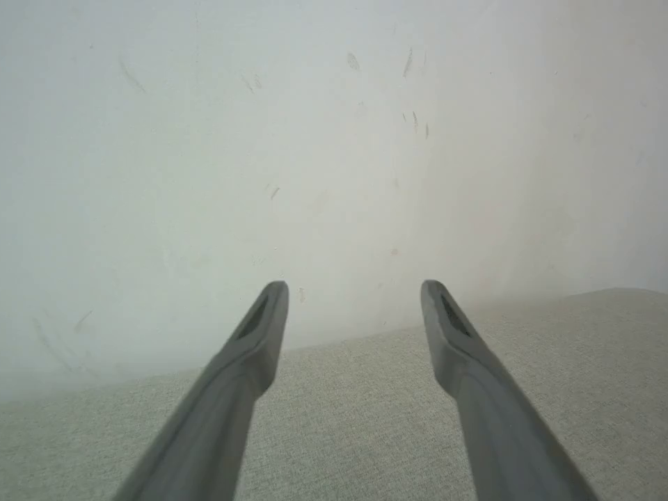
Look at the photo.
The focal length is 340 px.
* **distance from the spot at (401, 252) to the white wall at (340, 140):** 7in
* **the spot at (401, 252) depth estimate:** 18in
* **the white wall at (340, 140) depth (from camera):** 14in
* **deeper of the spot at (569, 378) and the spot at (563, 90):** the spot at (563, 90)
